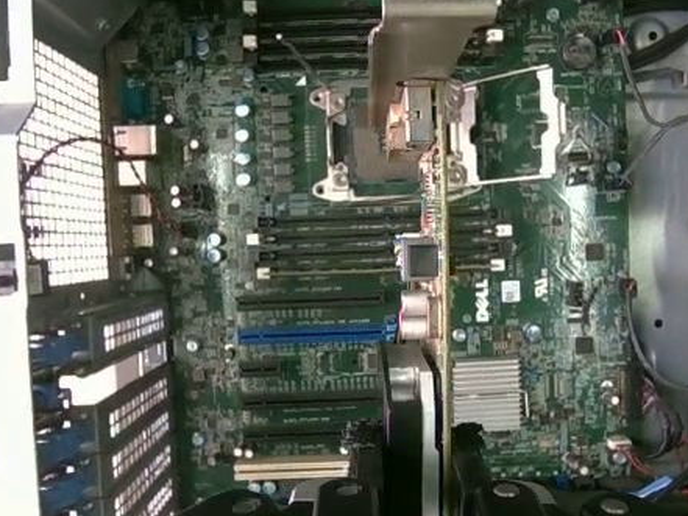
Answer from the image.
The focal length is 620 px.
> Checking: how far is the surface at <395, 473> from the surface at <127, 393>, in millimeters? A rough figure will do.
My estimate is 216 millimetres.
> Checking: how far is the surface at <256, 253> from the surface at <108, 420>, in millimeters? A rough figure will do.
My estimate is 122 millimetres.
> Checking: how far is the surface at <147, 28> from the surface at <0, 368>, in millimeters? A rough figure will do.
My estimate is 231 millimetres.
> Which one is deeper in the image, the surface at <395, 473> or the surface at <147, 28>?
My answer is the surface at <147, 28>.
